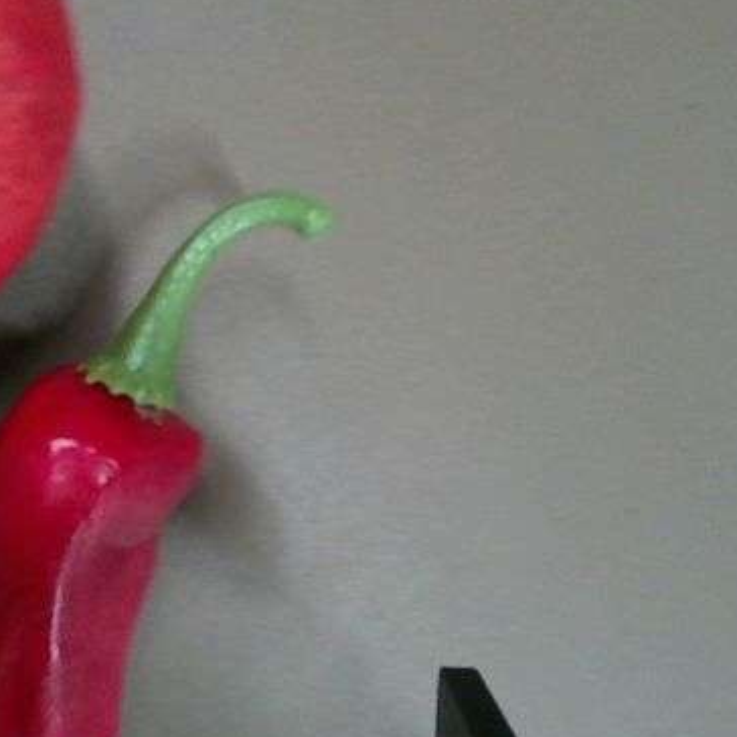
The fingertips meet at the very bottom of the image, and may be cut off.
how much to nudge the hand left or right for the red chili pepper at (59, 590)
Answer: 0.022 m left.
